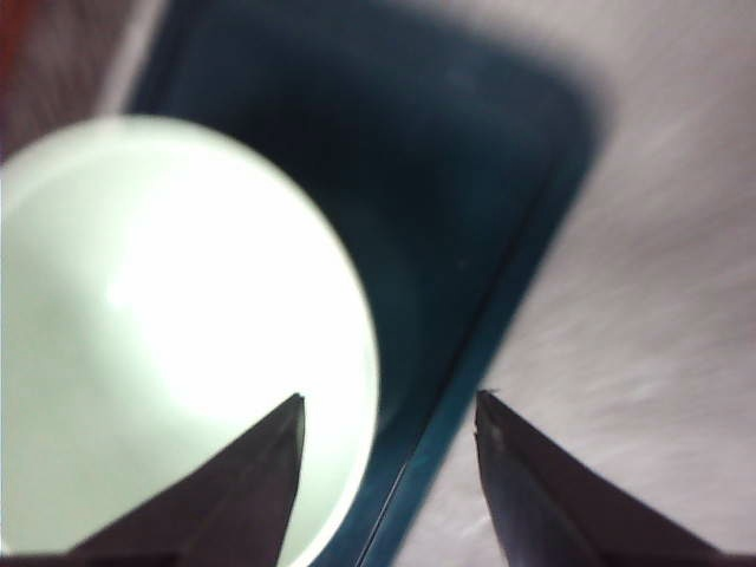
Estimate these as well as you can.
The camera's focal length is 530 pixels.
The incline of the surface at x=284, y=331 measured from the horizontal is 15°.
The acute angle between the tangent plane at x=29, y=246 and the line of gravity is 16°.
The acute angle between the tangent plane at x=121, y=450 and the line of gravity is 37°.
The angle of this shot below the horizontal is 80°.
